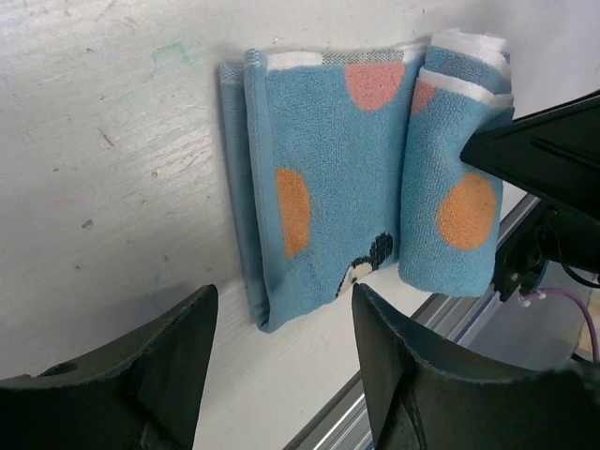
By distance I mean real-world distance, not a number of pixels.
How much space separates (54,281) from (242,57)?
0.10 metres

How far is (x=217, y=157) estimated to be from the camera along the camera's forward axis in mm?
147

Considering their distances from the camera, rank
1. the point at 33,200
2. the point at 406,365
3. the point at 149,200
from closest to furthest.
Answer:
the point at 406,365 < the point at 33,200 < the point at 149,200

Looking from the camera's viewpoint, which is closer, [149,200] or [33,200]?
[33,200]

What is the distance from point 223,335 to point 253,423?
0.07 meters

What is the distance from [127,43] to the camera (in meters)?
0.12

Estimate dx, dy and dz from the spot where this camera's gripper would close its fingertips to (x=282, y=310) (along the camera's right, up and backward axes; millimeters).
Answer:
(-3, -15, -28)

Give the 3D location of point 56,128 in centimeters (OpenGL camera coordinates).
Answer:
(-7.6, 3.0, -11.0)

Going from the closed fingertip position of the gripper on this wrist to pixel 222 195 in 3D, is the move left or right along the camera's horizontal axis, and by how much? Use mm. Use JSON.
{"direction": "left", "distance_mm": 27}

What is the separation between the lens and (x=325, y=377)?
0.24 m

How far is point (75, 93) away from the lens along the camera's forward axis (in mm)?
111

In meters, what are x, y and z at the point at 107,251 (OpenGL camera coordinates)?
(-0.071, -0.008, -0.130)

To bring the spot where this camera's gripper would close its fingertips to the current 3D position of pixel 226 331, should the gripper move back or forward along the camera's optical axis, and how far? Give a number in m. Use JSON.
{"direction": "forward", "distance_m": 0.026}

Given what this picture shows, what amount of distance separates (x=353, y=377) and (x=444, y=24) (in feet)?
0.79

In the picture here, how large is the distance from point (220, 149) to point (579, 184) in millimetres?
170

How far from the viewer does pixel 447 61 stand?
188 millimetres

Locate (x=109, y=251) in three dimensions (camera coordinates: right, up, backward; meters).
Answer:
(-0.071, -0.008, -0.130)

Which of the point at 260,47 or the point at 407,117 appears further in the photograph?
the point at 407,117

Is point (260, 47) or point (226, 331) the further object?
point (226, 331)

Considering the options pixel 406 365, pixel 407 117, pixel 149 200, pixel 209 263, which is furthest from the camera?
pixel 407 117

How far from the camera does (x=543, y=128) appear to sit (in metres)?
0.18

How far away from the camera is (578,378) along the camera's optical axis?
0.03 metres

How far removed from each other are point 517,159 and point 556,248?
0.26 meters

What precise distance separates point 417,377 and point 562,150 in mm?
163

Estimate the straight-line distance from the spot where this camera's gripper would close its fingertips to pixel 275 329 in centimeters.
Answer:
3.9

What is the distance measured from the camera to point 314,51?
0.16 metres

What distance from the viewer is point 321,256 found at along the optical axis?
0.19m
